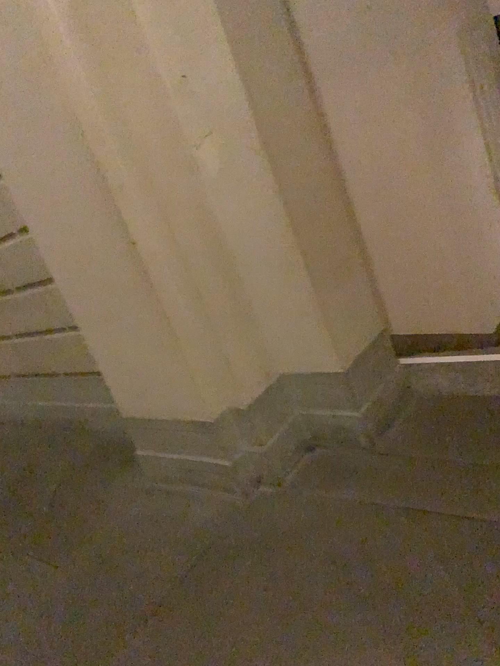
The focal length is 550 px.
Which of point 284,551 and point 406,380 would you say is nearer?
point 284,551

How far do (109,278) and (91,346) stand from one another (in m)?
0.44

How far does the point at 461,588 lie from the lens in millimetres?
1385

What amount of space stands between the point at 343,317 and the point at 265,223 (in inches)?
17.8

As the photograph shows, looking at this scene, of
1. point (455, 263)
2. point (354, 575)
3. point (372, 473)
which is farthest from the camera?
point (455, 263)

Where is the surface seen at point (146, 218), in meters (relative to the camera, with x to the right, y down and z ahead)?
(-0.34, -0.35, 1.82)

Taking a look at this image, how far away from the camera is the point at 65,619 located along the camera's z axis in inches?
72.2

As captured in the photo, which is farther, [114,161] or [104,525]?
[104,525]

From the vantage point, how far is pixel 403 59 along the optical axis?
338cm

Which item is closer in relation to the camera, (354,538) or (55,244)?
(354,538)

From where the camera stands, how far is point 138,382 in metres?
2.20

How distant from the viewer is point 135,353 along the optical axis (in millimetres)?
2119

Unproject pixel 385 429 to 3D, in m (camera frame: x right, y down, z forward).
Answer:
(0.53, 0.40, 2.14)

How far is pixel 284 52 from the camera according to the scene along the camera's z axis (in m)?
1.89

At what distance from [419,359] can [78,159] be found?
167cm

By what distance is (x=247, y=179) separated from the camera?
185 cm

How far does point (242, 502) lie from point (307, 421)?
394 millimetres

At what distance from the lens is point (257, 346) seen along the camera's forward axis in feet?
6.94

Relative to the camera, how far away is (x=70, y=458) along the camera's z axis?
3.07 metres

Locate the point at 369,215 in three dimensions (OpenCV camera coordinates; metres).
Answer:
(0.64, -0.58, 2.91)

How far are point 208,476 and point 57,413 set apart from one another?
169 centimetres

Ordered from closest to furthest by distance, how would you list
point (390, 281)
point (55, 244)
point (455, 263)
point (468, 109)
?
point (55, 244)
point (390, 281)
point (455, 263)
point (468, 109)

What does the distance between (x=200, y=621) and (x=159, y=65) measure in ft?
5.69
